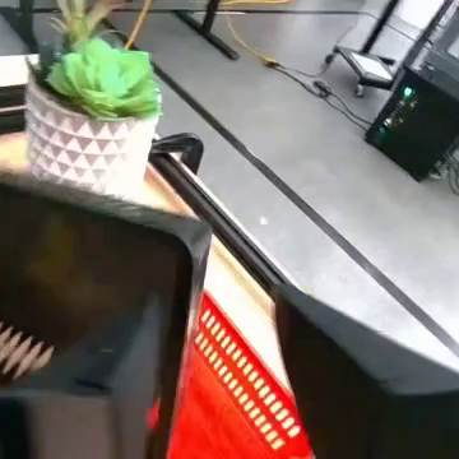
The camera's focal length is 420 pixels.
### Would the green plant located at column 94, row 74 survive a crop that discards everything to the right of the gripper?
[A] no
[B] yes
B

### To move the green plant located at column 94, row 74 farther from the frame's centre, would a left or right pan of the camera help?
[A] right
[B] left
A

